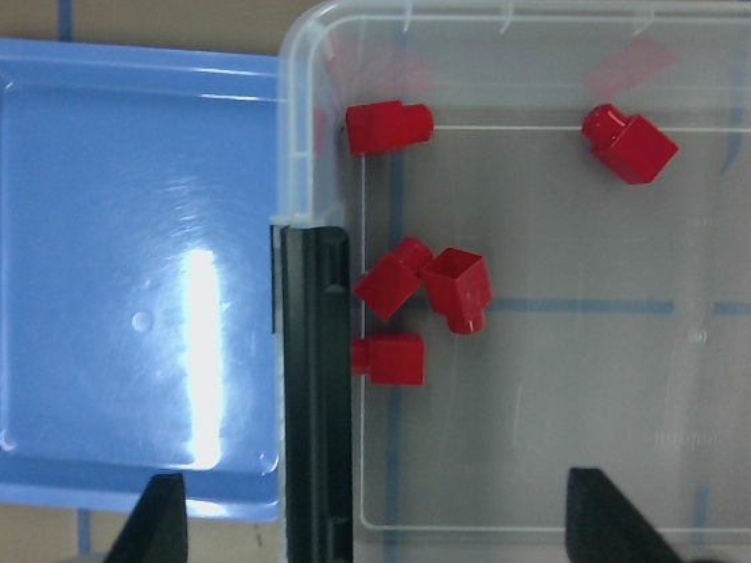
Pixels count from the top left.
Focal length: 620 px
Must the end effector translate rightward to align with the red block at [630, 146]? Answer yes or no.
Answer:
Yes.
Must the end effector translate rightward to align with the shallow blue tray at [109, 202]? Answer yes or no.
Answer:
No.
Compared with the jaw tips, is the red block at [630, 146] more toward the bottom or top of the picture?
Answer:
Top.
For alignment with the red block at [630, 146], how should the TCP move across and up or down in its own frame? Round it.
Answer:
19 cm to the right, 10 cm up.
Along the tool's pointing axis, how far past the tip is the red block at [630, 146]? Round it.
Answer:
Approximately 27 cm.
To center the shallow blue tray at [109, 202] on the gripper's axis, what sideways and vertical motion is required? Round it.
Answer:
17 cm to the left, 6 cm up.
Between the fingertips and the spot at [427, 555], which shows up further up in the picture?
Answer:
The fingertips.
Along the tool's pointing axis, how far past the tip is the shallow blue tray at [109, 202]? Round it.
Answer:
Approximately 31 cm.
